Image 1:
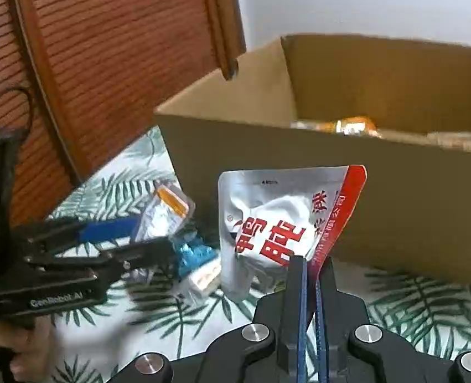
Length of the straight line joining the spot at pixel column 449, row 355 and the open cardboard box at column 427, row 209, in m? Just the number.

0.102

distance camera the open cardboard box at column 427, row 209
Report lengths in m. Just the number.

0.188

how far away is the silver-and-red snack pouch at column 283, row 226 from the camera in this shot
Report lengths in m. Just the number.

0.137

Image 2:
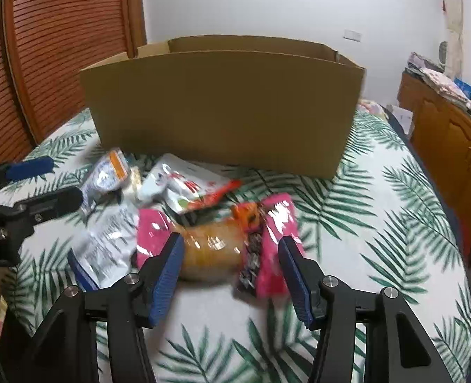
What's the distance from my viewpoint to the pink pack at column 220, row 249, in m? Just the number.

0.129

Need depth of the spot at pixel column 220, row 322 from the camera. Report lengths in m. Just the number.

0.122

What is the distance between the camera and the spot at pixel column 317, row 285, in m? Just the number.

0.076

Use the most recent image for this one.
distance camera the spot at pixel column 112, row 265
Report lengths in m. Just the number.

0.138

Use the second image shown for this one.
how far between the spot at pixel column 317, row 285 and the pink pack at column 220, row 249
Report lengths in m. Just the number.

0.068

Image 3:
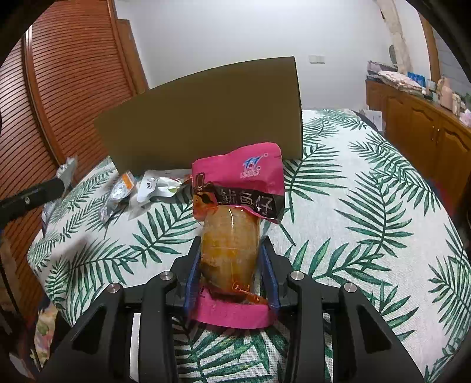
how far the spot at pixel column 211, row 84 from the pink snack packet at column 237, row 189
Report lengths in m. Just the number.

0.129

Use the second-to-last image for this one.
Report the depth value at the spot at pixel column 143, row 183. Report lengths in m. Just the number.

0.195

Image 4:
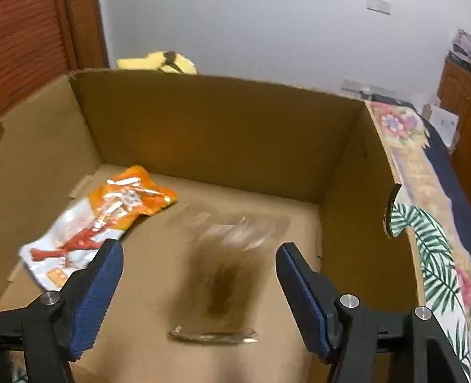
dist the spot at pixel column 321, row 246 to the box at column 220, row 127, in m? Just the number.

0.147

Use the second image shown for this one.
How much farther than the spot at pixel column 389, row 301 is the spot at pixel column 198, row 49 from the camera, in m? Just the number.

0.287

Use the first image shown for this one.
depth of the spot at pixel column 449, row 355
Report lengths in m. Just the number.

0.174

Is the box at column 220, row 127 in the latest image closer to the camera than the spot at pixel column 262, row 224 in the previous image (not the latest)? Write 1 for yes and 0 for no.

0

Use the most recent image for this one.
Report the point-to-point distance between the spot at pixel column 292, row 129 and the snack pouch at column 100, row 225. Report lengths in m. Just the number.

0.199

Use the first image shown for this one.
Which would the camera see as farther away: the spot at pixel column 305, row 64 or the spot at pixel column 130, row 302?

spot at pixel column 305, row 64

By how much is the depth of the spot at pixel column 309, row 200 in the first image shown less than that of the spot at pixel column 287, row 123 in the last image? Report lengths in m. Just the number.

0.099

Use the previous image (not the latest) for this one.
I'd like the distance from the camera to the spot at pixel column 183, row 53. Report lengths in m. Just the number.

1.518

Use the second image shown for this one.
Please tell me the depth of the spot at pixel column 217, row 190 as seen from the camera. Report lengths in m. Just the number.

0.202

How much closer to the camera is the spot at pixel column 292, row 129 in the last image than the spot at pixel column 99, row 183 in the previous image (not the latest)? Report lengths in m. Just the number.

0.075

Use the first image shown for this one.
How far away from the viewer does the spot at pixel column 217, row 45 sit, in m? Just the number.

1.205

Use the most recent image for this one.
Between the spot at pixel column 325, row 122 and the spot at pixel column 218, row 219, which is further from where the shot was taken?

spot at pixel column 218, row 219

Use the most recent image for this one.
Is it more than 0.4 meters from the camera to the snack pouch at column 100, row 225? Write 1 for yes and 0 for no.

0

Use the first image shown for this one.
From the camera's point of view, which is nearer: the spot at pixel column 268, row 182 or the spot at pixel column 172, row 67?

spot at pixel column 268, row 182

